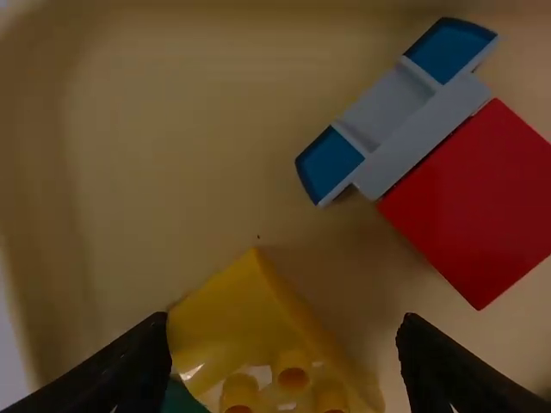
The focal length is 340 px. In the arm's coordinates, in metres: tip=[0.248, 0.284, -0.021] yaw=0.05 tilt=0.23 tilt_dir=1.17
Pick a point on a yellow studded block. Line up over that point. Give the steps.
Yellow studded block: pixel (249, 331)
Where the gripper would land: (284, 331)
Error right in the picture ≈ -0.010 m
Error up in the picture ≈ 0.008 m
Picture right, in the arm's axes = (cos(yaw), sin(yaw)) = (cos(0.05), sin(0.05)) = (0.999, 0.050)
Picture up, in the arm's axes = (-sin(yaw), cos(yaw)) = (-0.050, 0.999)
Move = error right × picture right + error up × picture up = -0.010 × (0.999, 0.050) + 0.008 × (-0.050, 0.999) = (-0.010, 0.007) m
New position = tip + move = (0.248, 0.284) + (-0.010, 0.007) = (0.238, 0.291) m
Length of the move = √((-0.010)² + 0.007²) = 0.012 m
Lined up already (within 0.02 m)? 0.012 < 0.02, so yes
